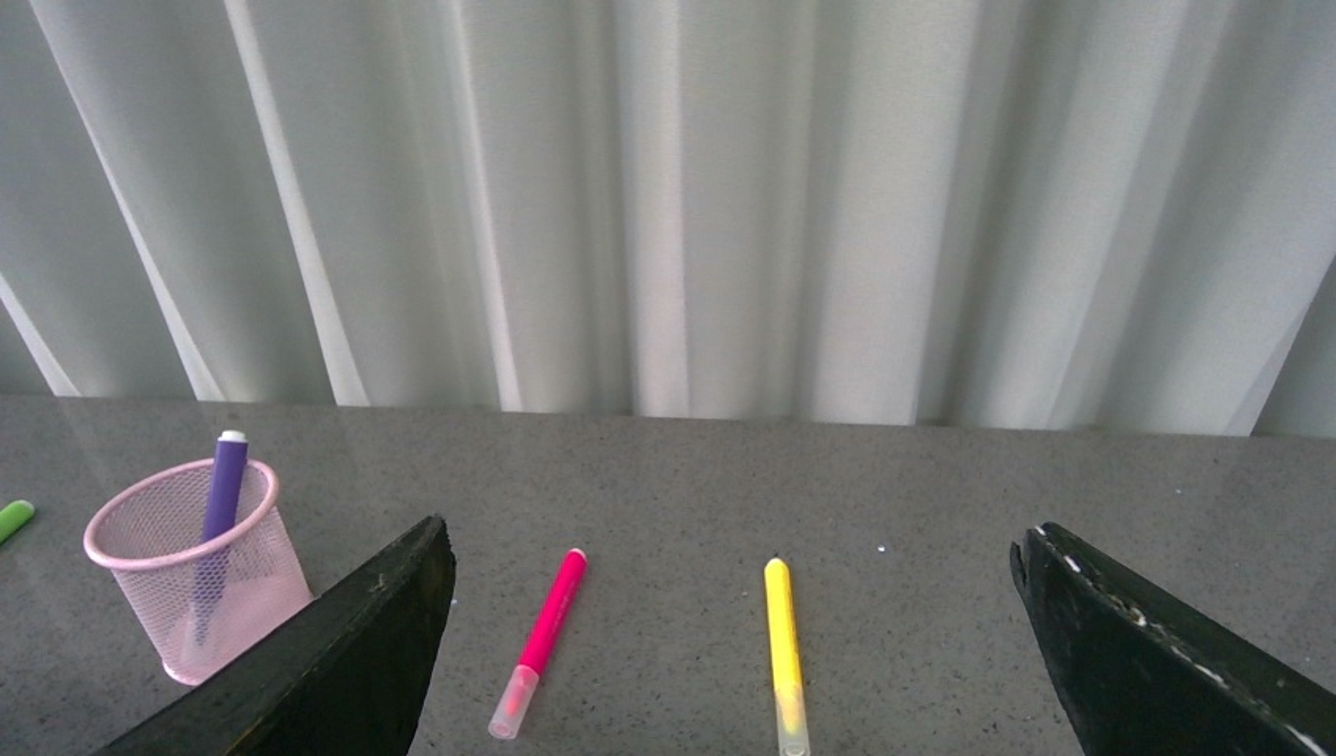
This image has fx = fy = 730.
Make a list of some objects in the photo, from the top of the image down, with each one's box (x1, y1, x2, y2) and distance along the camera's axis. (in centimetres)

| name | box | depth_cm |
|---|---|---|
| purple marker | [184, 430, 247, 663] | 39.1 |
| pink mesh cup | [84, 460, 312, 685] | 37.8 |
| pink marker | [488, 548, 588, 740] | 37.8 |
| yellow marker | [764, 558, 810, 756] | 38.5 |

